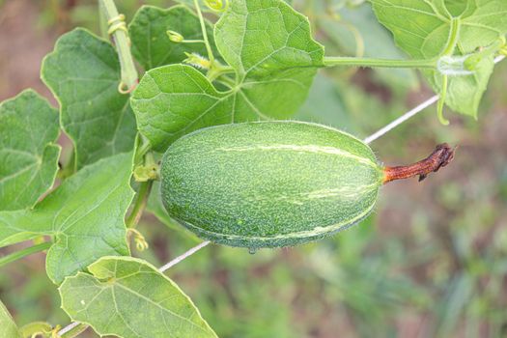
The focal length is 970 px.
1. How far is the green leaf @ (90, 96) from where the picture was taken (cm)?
About 36.2 centimeters from the camera.
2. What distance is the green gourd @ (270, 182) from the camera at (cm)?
Close to 29.5 centimeters.
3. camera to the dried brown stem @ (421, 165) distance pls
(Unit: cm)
Estimated at 31.1 centimeters.
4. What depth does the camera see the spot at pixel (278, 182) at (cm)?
Maybe 29.5 centimeters.
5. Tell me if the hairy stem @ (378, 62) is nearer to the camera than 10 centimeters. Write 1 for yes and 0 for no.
0
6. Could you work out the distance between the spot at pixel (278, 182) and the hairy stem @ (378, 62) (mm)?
They're about 53 millimeters apart.
